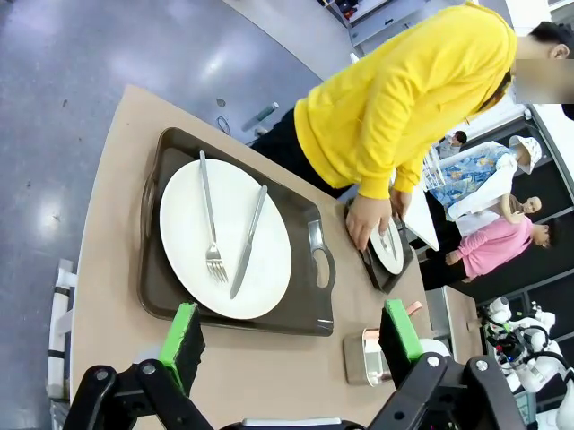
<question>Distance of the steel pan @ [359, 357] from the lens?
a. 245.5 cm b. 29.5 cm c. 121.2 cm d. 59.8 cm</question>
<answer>d</answer>
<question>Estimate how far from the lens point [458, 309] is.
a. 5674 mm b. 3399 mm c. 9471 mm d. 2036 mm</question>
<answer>d</answer>
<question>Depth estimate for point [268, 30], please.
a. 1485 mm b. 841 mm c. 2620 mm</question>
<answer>c</answer>
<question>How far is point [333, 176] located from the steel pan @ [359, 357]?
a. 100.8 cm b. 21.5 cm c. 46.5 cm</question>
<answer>c</answer>
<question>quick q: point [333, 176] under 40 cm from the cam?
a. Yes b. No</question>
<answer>b</answer>
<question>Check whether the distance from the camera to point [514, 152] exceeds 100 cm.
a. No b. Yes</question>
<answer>b</answer>
